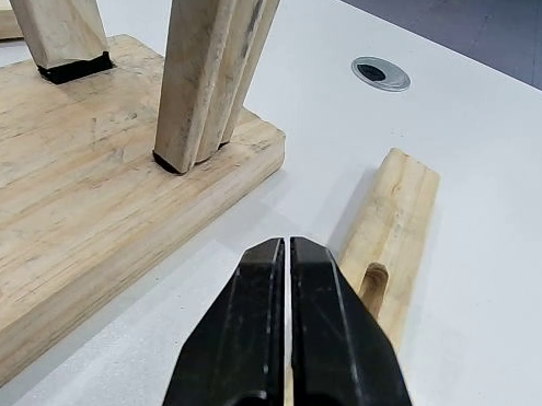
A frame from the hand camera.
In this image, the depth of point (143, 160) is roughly 162 mm.
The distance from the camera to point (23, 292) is 113 mm.
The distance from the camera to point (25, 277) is 117 mm.
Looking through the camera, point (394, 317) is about 130 mm away.
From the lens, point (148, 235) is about 141 mm away.
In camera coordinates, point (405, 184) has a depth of 186 mm.
